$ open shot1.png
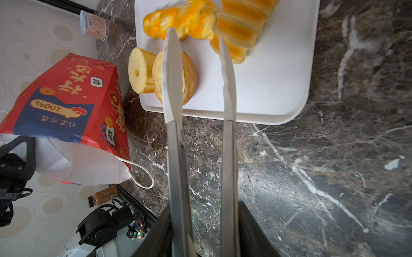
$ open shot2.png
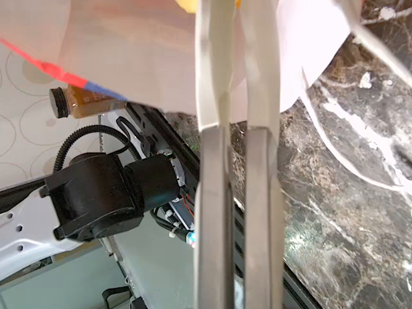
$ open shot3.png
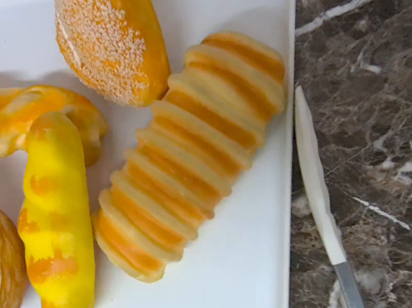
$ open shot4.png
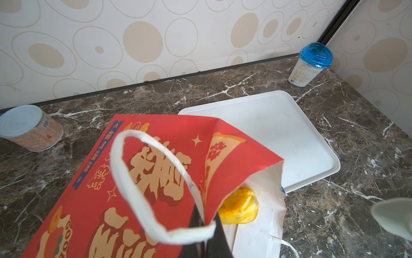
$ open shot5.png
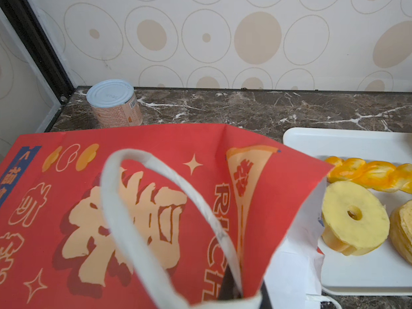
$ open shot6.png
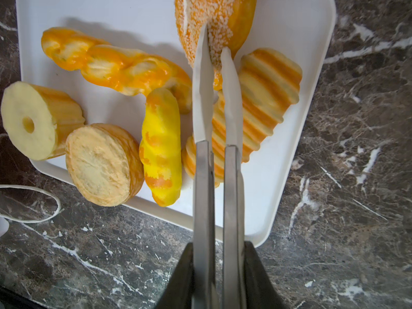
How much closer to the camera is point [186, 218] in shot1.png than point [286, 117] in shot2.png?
193 mm

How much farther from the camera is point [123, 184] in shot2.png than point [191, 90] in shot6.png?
192 mm

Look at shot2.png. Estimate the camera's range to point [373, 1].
180 mm

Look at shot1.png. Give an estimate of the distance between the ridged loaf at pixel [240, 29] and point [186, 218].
179 mm

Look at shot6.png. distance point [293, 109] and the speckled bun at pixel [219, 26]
107 mm

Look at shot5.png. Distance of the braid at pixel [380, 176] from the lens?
319 mm

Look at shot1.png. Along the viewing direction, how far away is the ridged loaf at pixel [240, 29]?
162 mm

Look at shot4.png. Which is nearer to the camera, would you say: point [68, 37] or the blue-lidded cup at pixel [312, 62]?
point [68, 37]

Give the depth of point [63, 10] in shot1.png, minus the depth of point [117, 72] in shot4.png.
164 mm

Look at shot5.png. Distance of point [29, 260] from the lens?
160 mm

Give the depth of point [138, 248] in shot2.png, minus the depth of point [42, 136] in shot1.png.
473 mm

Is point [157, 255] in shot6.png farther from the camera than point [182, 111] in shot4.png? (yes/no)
no

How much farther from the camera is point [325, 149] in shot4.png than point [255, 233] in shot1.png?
328 mm

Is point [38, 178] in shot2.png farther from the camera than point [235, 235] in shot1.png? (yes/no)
yes

